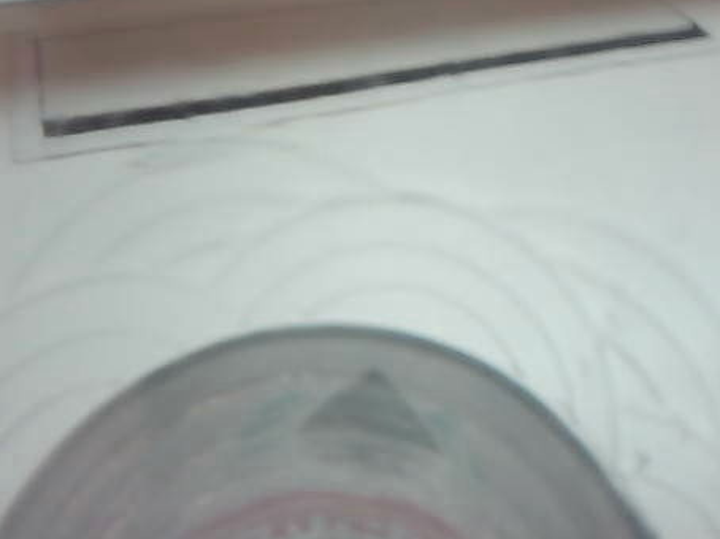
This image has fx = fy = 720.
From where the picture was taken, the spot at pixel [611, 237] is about 11.8 inches away.
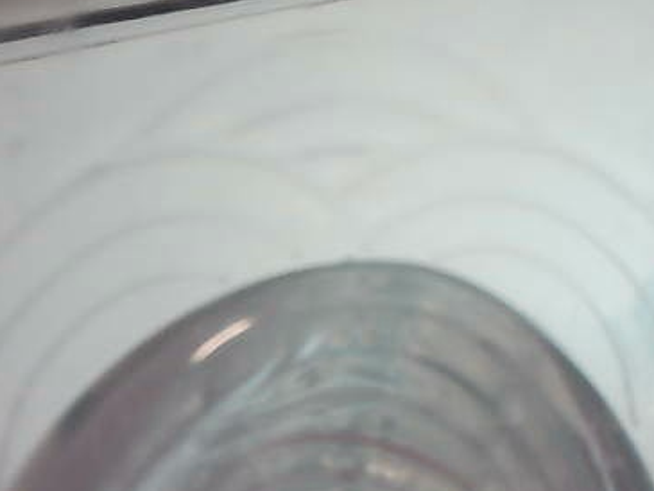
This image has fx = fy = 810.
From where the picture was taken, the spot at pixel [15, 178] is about 11.9 inches away.
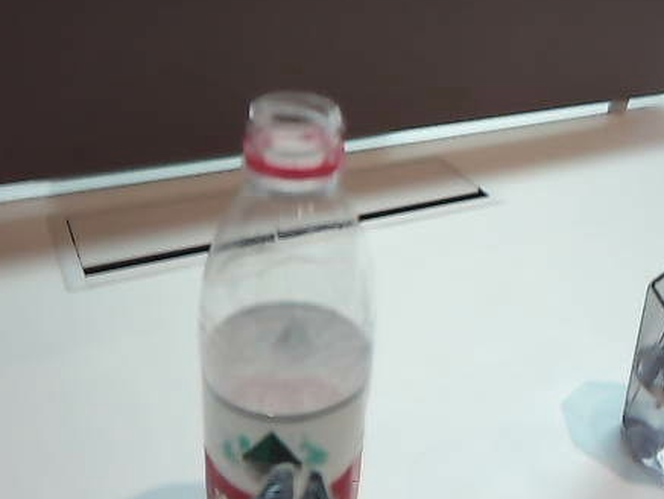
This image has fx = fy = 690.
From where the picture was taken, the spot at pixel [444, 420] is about 16.3 inches away.
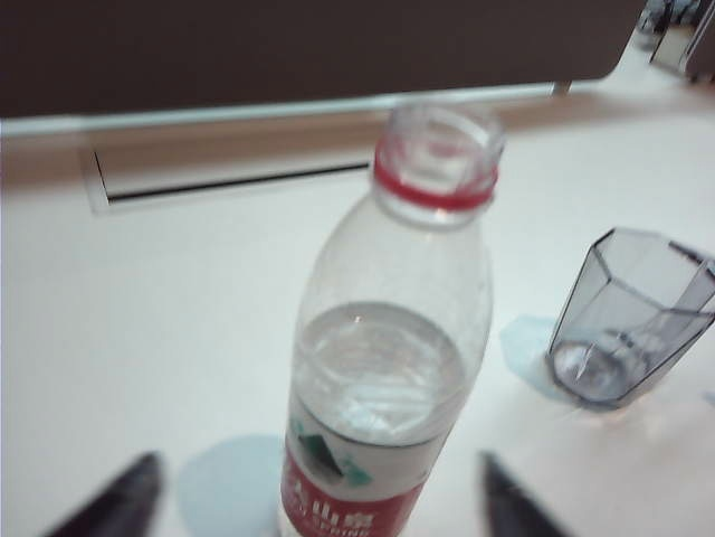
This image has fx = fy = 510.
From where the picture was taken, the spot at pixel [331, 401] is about 6.1 inches away.
